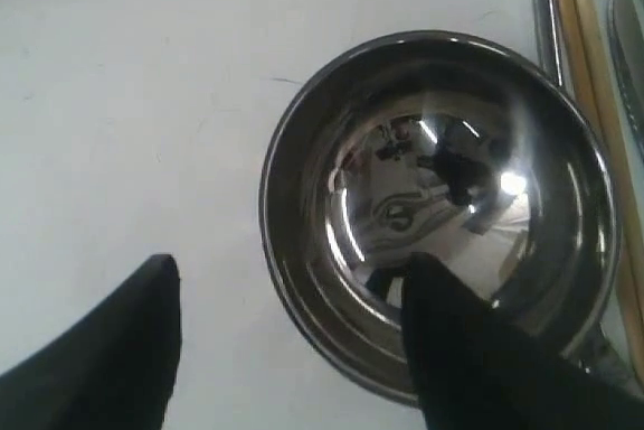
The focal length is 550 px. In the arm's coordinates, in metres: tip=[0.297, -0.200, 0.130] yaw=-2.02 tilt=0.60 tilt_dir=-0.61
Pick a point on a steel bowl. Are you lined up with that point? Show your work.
Steel bowl: pixel (437, 194)
Where the gripper would land if it went straight down: (270, 287)
Gap right in the picture: about 0.060 m
Gap up in the picture: about 0.031 m
Picture right, in the arm's axes = (cos(yaw), sin(yaw)) = (cos(-2.02), sin(-2.02)) = (-0.434, -0.901)
Picture up, in the arm's axes = (-sin(yaw), cos(yaw)) = (0.901, -0.434)
Move = gap right * picture right + gap up * picture up = 0.060 * (-0.434, -0.901) + 0.031 * (0.901, -0.434) = (0.002, -0.068) m
Goal = tip + move = (0.297, -0.200) + (0.002, -0.068) = (0.299, -0.268) m
Distance to move = sqrt(0.002^2 + (-0.068)^2) = 0.068 m
Lined up (within 0.02 m)? 0.068 >= 0.02, so no
